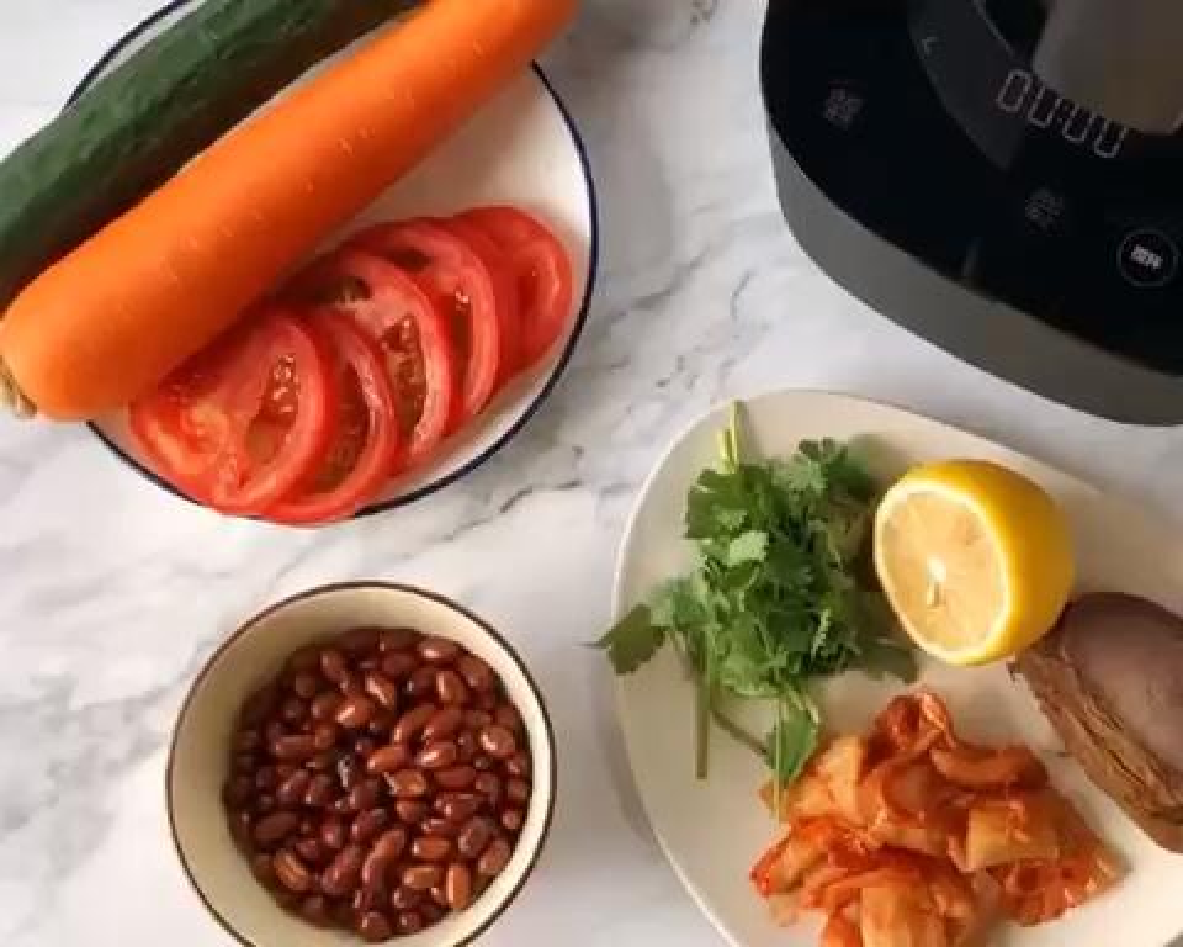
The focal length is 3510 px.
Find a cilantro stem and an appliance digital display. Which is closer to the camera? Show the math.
Cilantro stem: pixel (703, 728), depth ≈ 111.2 cm
Appliance digital display: pixel (1061, 114), depth ≈ 98.3 cm
Comparison: 98.3 < 111.2
Closer: appliance digital display
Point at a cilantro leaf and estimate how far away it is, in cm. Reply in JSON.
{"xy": [632, 639], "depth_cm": 110.6}
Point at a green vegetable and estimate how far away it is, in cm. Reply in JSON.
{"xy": [772, 598], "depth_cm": 109.5}
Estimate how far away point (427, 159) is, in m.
1.149
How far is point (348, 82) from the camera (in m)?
1.129
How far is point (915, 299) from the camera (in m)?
1.052
